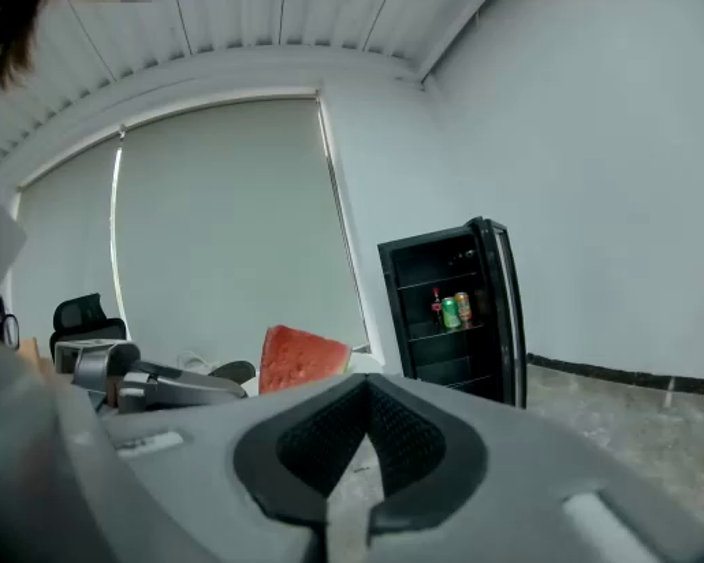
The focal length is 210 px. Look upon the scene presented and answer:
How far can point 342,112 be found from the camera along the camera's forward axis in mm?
1235

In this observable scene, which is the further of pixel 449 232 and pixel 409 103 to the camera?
pixel 409 103

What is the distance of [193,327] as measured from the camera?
1152mm

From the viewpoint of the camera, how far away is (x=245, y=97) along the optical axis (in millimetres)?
1179

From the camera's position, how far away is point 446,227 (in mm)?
1381

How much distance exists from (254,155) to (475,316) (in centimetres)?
166.0

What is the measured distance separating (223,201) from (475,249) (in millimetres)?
1460

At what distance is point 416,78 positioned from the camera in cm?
138.5

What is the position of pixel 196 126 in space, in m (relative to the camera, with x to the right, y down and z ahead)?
(-1.203, -1.141, 1.120)

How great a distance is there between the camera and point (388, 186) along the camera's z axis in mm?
1282

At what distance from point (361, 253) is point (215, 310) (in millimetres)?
992

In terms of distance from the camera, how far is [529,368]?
3.911 ft

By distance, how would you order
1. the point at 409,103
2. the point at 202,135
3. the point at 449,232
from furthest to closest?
the point at 409,103 > the point at 202,135 > the point at 449,232

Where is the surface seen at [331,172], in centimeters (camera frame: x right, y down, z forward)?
(-15.8, -79.4, 139.7)

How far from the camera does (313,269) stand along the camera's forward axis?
4.442ft

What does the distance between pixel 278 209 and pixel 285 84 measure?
109.7cm

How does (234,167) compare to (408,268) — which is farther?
(234,167)

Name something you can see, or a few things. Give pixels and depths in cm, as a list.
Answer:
- fridge (454,316): 73.8 cm
- wedge (300,360): 16.2 cm
